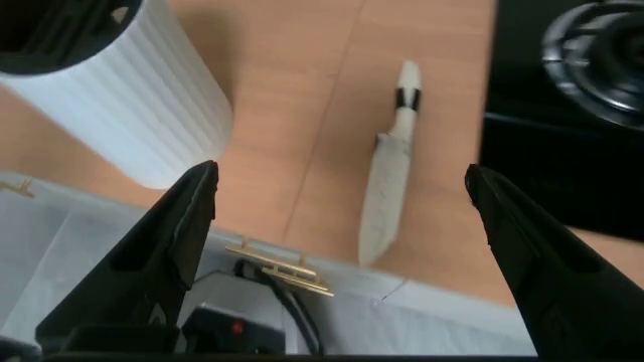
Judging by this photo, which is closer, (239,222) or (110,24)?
(110,24)

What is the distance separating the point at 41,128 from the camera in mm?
440

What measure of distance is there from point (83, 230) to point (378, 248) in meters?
1.35

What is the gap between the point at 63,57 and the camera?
228mm

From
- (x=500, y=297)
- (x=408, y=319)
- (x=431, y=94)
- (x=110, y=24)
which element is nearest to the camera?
(x=110, y=24)

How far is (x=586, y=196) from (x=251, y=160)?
373 millimetres

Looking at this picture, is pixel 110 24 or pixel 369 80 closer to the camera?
pixel 110 24

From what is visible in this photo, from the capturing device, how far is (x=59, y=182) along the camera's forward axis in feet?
1.33

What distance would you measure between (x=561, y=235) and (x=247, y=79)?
41.5cm

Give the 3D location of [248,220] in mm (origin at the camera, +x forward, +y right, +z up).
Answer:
(368, -79, -46)

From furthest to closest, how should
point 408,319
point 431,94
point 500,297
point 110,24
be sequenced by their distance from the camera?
point 408,319
point 431,94
point 500,297
point 110,24

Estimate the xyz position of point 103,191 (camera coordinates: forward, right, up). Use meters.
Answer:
(0.396, -0.260, -0.014)

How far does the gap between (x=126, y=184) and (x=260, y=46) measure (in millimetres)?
250

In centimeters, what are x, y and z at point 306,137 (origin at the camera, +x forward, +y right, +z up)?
(40.0, -1.6, 5.1)

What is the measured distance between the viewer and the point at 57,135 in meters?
0.43

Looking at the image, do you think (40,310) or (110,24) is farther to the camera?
(40,310)

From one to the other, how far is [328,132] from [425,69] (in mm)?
151

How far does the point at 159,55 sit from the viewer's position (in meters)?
0.28

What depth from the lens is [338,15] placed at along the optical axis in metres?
0.47

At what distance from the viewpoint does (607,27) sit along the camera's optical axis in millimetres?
396

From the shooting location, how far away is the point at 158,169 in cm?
35.3

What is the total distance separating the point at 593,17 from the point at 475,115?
206 mm

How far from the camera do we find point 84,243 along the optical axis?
4.118 ft
